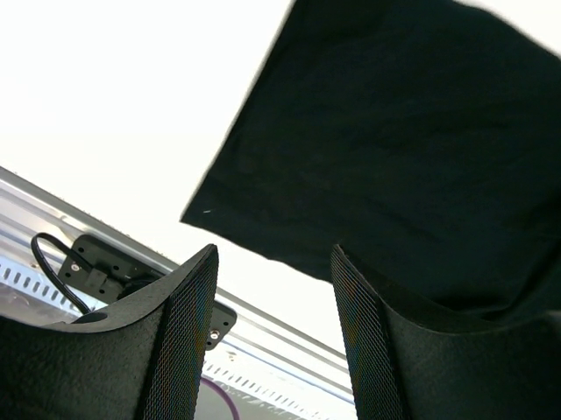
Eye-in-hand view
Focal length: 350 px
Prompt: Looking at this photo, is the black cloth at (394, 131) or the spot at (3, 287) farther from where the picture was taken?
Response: Out of the black cloth at (394, 131) and the spot at (3, 287), the one further from the camera is the spot at (3, 287).

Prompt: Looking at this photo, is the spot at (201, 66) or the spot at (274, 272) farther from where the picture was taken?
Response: Out of the spot at (201, 66) and the spot at (274, 272), the one further from the camera is the spot at (274, 272).

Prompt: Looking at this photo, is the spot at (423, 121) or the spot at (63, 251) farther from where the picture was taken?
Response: Out of the spot at (423, 121) and the spot at (63, 251), the one further from the camera is the spot at (63, 251).

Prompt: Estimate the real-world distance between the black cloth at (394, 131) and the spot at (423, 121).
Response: Straight-line distance, the black cloth at (394, 131) to the spot at (423, 121): 0.026 m.

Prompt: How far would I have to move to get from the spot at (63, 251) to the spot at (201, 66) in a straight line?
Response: Taking depth into account, the spot at (63, 251) and the spot at (201, 66) are 0.241 m apart.

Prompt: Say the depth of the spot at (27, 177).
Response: Along the camera's viewing axis, the spot at (27, 177) is 0.336 m out.

